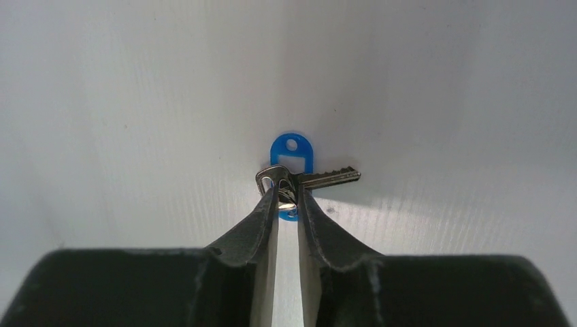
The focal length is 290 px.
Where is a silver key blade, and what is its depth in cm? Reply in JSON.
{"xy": [313, 180], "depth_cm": 15.3}
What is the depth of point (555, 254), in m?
0.138
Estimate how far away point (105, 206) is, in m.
0.202
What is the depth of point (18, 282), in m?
0.263
